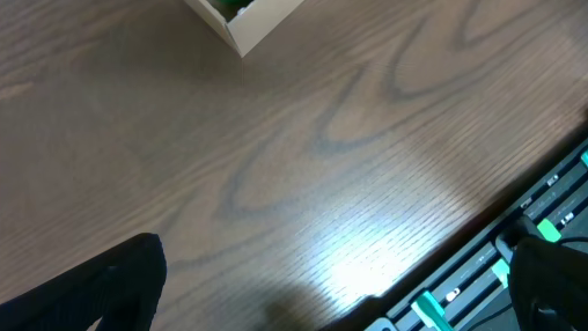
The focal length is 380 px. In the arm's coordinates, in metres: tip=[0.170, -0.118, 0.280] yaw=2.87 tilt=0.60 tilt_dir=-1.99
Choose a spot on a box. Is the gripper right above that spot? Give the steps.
Box: pixel (243, 24)
Where the gripper would land: (305, 194)
Offset right in the picture ≈ -0.058 m
Offset up in the picture ≈ 0.147 m
Picture right, in the arm's axes = (cos(yaw), sin(yaw)) = (cos(2.87), sin(2.87)) = (-0.963, 0.268)
Picture up, in the arm's axes = (-sin(yaw), cos(yaw)) = (-0.268, -0.963)
Move = offset right * picture right + offset up * picture up = -0.058 * (-0.963, 0.268) + 0.147 * (-0.268, -0.963) = (0.016, -0.157) m
Target = tip + move = (0.170, -0.118) + (0.016, -0.157) = (0.186, -0.275) m
Length of the move = sqrt(0.016^2 + (-0.157)^2) = 0.158 m
Lined up (within 0.02 m)? 0.158 >= 0.02, so no
